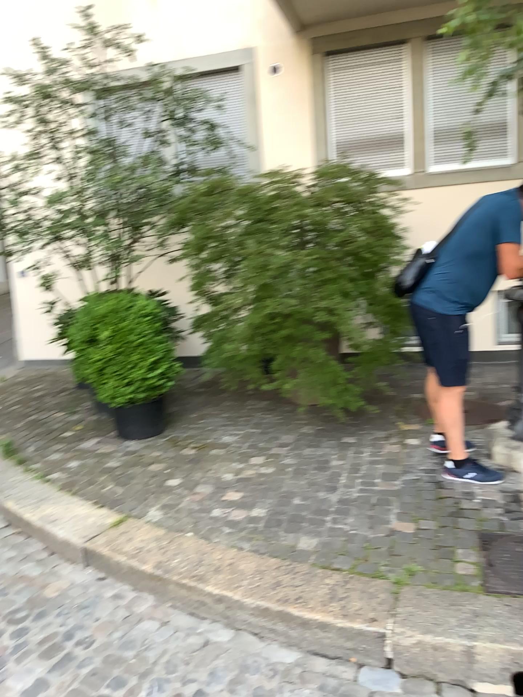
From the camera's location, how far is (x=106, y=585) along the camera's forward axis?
269 cm

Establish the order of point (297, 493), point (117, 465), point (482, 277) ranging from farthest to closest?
point (117, 465) → point (297, 493) → point (482, 277)

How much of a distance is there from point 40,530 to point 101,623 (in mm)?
894

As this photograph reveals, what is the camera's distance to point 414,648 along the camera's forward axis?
82.1 inches

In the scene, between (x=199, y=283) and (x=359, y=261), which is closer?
(x=359, y=261)

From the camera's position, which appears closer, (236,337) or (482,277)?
(482,277)

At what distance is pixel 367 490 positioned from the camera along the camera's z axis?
10.4ft

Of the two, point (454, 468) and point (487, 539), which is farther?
point (454, 468)

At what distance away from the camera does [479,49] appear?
94.1 inches

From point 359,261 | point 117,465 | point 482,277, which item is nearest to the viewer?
point 482,277

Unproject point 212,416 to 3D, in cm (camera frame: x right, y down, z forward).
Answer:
(-40, 56, 464)

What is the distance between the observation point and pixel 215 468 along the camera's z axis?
11.9 ft

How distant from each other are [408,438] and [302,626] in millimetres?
1838

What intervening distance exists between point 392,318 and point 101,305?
206cm

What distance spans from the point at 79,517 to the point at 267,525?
1027 millimetres

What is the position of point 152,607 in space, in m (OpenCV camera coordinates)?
(-0.47, 1.12, 2.51)

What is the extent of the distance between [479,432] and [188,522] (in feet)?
6.79

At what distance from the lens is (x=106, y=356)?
4.02m

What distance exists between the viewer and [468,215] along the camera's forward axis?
116 inches

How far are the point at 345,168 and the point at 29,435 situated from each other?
318 cm

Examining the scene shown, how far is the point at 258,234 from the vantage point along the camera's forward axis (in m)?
4.02

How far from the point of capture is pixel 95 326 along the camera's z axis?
13.3 ft

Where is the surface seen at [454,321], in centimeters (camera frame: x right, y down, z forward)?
(98, -13, 297)
